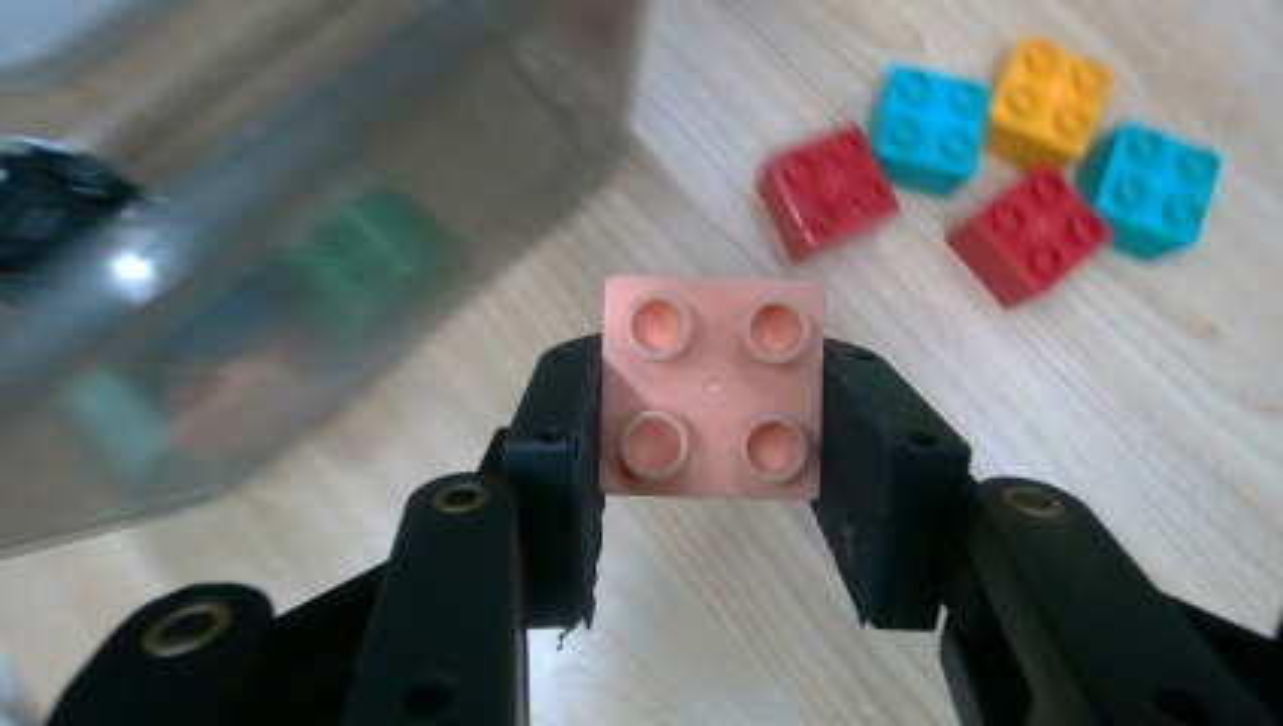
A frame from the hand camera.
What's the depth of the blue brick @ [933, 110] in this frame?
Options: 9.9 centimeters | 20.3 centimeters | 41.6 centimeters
20.3 centimeters
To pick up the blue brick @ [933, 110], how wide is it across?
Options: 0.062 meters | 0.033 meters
0.033 meters
